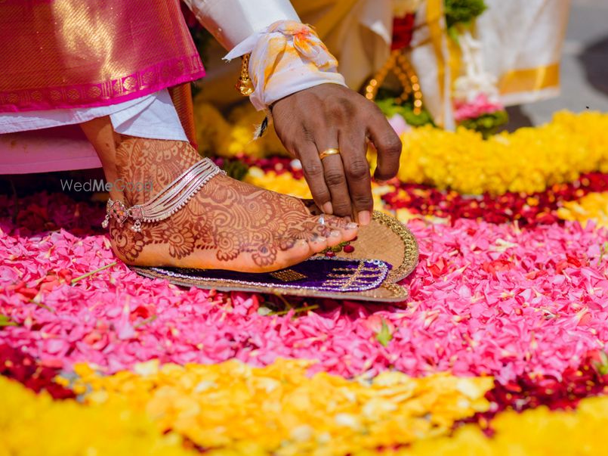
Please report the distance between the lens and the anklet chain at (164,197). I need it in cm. 98.8 cm
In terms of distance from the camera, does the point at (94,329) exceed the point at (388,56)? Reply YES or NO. NO
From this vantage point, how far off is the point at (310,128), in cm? 96.8 cm
